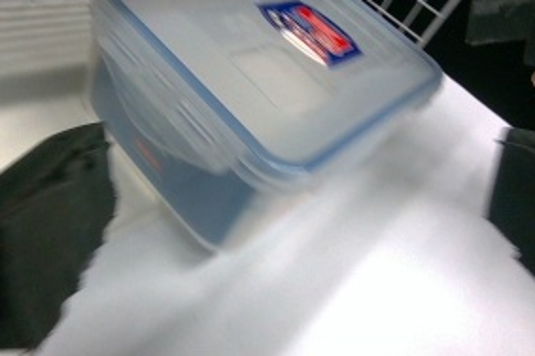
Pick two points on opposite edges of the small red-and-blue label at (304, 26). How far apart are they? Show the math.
True size ≈ 4.9 cm
Opposite edges: (274, 3), (346, 59)
Size in pixels = sqrt((346 - 274)^2 + (59 - 3)^2) = 91 px
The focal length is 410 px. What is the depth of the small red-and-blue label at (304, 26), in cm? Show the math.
Depth = focal length * true size / size in pixels = 410 * 4.9 / 91 = 22.1 cm
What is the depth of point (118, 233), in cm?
18.5
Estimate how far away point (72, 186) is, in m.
0.07
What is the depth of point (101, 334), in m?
0.15
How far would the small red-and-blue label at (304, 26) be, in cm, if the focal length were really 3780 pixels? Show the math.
Depth = focal length * true size / size in pixels = 3780 * 4.9 / 91 = 203.5 cm
